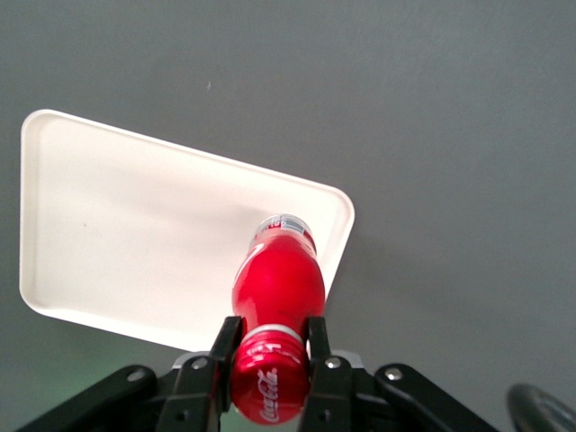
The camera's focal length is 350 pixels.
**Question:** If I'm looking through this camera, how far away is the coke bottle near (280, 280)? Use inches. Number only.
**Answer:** 6.2

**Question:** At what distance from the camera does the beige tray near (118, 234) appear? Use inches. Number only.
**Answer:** 16.2

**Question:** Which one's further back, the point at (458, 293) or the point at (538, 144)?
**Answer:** point at (458, 293)

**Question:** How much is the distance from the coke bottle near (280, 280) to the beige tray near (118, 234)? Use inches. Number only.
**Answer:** 12.8

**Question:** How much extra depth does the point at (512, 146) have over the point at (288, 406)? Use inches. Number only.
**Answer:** 10.3

